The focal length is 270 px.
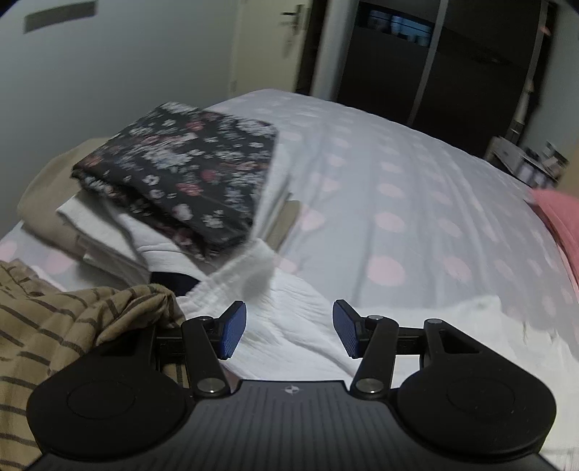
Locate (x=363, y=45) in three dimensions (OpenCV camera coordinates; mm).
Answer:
(520, -1424, 1505)

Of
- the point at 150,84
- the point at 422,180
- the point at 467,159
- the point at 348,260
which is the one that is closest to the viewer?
the point at 348,260

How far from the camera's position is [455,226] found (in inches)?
21.11

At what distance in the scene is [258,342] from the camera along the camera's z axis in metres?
0.288

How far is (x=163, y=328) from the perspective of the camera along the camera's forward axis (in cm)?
9.5

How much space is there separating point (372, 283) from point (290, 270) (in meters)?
0.123

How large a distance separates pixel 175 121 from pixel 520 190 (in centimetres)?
137.1

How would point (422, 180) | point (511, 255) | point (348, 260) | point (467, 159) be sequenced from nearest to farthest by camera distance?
1. point (348, 260)
2. point (511, 255)
3. point (422, 180)
4. point (467, 159)

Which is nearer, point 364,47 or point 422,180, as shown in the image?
point 422,180

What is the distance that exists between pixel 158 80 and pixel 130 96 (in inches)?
8.61

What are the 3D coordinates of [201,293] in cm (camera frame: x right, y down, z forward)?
(-7.4, 4.1, 20.9)

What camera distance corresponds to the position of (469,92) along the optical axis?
4.669ft

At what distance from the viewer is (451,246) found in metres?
0.479

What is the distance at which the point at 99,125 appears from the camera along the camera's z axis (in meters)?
1.031

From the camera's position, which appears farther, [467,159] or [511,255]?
[467,159]

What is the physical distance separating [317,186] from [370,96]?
5.334 ft

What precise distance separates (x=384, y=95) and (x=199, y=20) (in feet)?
4.635

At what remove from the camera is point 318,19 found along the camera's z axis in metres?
1.399

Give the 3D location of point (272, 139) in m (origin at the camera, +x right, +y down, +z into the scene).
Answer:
(-0.027, -0.147, 0.360)

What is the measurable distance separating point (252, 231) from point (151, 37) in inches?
61.11

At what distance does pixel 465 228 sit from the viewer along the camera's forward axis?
21.34 inches

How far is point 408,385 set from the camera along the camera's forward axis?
57 mm
